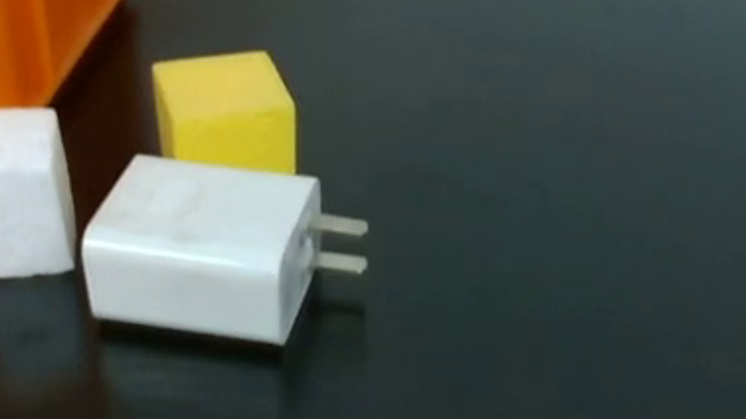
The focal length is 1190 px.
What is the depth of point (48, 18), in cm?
38.2
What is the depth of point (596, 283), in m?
0.35
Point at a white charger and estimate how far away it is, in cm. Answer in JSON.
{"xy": [194, 248], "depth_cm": 30.2}
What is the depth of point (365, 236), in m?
0.36
